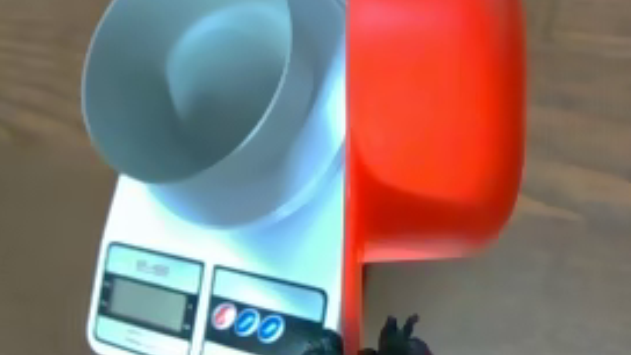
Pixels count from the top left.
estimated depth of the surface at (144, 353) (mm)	407
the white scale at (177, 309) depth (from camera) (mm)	400
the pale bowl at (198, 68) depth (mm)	401
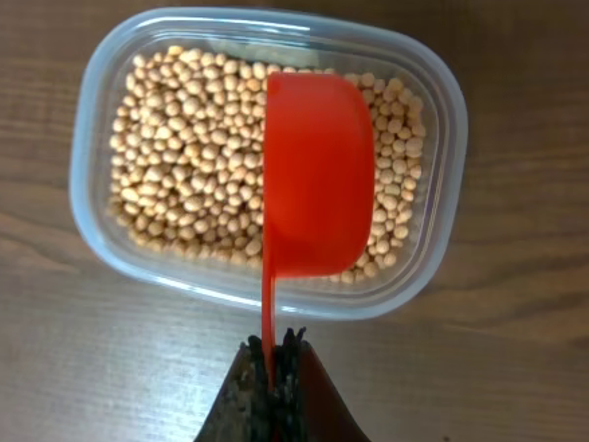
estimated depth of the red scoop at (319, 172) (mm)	110
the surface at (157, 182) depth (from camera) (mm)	196
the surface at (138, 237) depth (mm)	193
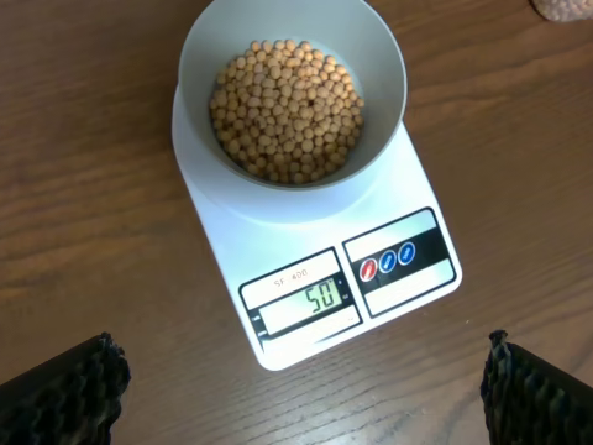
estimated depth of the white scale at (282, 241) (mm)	260
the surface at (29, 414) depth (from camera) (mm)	70
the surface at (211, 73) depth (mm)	235
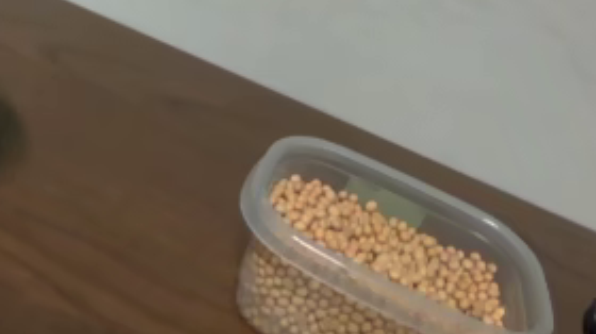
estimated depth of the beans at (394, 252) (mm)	376
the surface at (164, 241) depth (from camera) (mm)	390
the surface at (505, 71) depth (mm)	599
